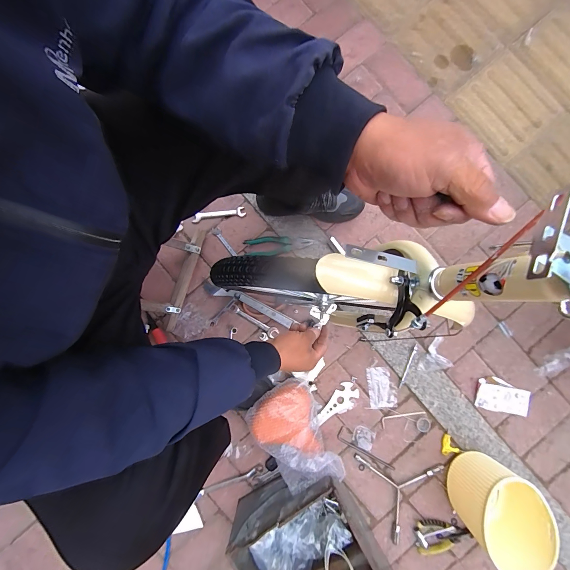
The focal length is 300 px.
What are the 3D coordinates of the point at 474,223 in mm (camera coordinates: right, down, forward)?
(515, -166, 809)

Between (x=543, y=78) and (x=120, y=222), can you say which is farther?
(x=543, y=78)

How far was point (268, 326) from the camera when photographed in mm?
817

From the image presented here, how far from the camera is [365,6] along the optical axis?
854 millimetres

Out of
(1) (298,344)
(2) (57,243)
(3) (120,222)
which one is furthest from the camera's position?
(1) (298,344)

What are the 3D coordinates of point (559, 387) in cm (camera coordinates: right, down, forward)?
(71.3, 26.6, 77.4)

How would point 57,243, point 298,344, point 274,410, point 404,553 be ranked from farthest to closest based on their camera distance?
point 404,553 → point 274,410 → point 298,344 → point 57,243

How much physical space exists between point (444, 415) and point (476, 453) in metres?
0.11

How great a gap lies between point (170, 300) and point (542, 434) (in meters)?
1.04

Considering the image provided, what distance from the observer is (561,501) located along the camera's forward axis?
0.76 m

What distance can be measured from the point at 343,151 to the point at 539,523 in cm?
88.1

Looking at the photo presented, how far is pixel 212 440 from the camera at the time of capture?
572mm

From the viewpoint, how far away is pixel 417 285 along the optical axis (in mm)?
348

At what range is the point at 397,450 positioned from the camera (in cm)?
80.3

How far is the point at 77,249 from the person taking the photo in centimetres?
24.6

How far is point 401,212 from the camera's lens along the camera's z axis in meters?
0.26

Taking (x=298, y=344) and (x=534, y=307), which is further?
(x=534, y=307)

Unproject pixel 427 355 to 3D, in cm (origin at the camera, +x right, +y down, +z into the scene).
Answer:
(37.7, 18.6, 78.6)

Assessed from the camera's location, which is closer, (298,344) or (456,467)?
(298,344)

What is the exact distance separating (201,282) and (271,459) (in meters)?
0.51

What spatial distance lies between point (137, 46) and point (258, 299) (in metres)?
0.62

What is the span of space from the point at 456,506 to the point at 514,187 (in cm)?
83.7

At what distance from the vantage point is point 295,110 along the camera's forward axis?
9.17 inches
